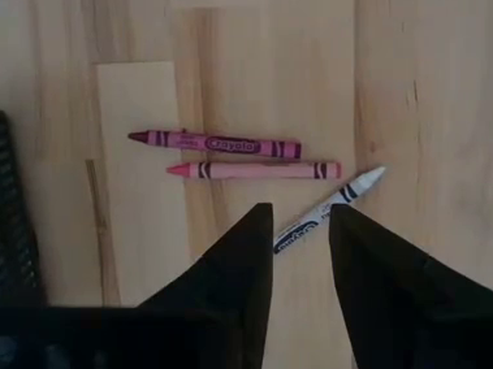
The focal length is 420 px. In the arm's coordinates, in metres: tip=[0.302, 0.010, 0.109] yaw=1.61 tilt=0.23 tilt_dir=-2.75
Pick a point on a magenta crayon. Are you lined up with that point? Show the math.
Magenta crayon: pixel (281, 148)
Going straight down, the gripper lands at: (308, 157)
Error right in the picture ≈ -0.014 m
Error up in the picture ≈ 0.005 m
Picture right, in the arm's axes = (cos(yaw), sin(yaw)) = (cos(1.61), sin(1.61)) = (-0.039, 0.999)
Picture up, in the arm's axes = (-sin(yaw), cos(yaw)) = (-0.999, -0.039)
Move = error right × picture right + error up × picture up = -0.014 × (-0.039, 0.999) + 0.005 × (-0.999, -0.039) = (-0.004, -0.014) m
Goal = tip + move = (0.302, 0.010) + (-0.004, -0.014) = (0.298, -0.004) m
Length of the move = √((-0.004)² + (-0.014)²) = 0.015 m
Lined up (within 0.02 m)? 0.015 < 0.02, so yes
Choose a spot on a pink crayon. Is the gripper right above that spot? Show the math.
Pink crayon: pixel (206, 170)
Going straight down, the gripper lands at: (308, 157)
Error right in the picture ≈ -0.054 m
Error up in the picture ≈ -0.008 m
Picture right, in the arm's axes = (cos(yaw), sin(yaw)) = (cos(1.61), sin(1.61)) = (-0.039, 0.999)
Picture up, in the arm's axes = (-sin(yaw), cos(yaw)) = (-0.999, -0.039)
Move = error right × picture right + error up × picture up = -0.054 × (-0.039, 0.999) + (-0.008) × (-0.999, -0.039) = (0.010, -0.054) m
Goal = tip + move = (0.302, 0.010) + (0.010, -0.054) = (0.312, -0.044) m
Length of the move = √(0.010² + (-0.054)²) = 0.055 m
Lined up (within 0.02 m)? 0.055 ≥ 0.02, so no
